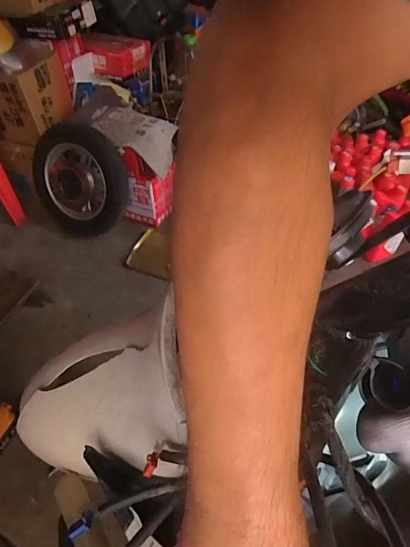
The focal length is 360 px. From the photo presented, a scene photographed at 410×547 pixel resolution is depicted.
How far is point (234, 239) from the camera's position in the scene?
0.449 feet

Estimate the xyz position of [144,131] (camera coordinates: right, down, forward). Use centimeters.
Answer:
(-22.7, -53.1, 135.1)

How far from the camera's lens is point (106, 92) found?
1.609m

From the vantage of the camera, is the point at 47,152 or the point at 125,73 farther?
the point at 125,73

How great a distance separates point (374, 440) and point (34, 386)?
0.407 m

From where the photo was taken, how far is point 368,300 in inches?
8.02

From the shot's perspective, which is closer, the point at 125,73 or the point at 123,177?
the point at 123,177

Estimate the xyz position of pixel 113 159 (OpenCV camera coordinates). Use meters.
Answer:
(-0.348, -0.431, 1.364)

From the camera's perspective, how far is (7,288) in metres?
1.094

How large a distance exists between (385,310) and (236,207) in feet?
0.381

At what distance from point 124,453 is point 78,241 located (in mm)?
1143

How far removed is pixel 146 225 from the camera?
58.44 inches

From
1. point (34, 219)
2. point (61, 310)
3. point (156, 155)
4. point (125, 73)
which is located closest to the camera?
point (61, 310)

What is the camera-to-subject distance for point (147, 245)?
4.540ft

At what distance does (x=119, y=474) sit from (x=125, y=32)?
2.210 meters

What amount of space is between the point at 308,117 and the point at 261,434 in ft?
0.407

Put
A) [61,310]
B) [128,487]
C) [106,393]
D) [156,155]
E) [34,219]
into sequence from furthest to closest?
1. [34,219]
2. [156,155]
3. [61,310]
4. [106,393]
5. [128,487]

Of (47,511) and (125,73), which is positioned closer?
(47,511)

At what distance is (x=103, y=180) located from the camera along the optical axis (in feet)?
4.650

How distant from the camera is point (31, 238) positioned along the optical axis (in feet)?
4.561

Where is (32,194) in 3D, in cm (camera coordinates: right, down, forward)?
(-74.3, -33.8, 155.1)

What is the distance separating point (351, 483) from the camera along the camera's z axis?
214 mm

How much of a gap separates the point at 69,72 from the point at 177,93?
49.4 cm
